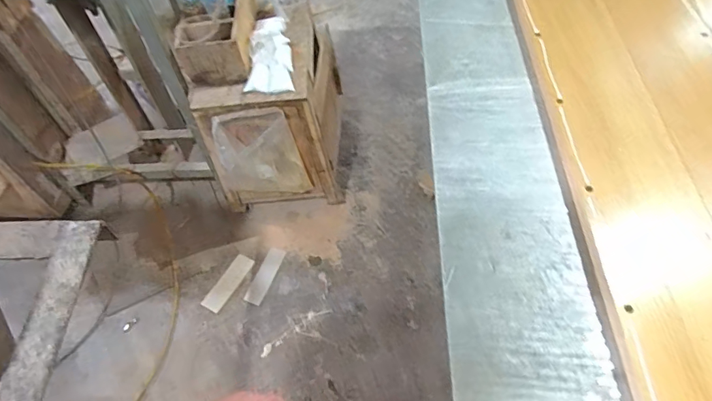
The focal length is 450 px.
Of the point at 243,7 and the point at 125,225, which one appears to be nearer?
the point at 243,7

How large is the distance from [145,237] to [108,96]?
2.407 feet

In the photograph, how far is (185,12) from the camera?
125.2 centimetres

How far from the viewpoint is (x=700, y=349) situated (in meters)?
0.569

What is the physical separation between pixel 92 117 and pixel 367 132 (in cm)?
130.3

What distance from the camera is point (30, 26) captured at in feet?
6.057

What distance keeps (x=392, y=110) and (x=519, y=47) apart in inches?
40.45

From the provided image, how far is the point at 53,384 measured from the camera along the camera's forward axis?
1431 millimetres

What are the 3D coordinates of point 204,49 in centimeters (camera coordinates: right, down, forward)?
(-40.9, -40.7, 120.8)

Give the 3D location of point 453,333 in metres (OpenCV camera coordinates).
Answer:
(0.134, 0.183, 0.616)

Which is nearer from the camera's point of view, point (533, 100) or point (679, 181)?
point (679, 181)

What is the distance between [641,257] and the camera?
636 mm

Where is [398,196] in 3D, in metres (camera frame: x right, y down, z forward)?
(0.162, -0.014, 1.719)

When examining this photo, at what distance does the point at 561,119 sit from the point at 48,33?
2058mm

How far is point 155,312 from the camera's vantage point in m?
1.513

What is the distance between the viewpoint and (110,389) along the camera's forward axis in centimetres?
141.8

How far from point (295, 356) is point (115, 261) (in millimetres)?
770

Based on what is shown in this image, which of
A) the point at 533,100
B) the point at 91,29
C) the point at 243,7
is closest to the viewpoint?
the point at 533,100

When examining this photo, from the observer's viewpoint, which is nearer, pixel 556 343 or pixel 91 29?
pixel 556 343

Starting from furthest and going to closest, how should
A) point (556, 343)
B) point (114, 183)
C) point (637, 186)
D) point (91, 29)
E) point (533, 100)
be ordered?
1. point (114, 183)
2. point (91, 29)
3. point (533, 100)
4. point (637, 186)
5. point (556, 343)

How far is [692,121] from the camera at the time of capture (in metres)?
0.783

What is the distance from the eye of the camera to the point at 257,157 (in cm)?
129.2

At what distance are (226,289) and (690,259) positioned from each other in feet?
4.265
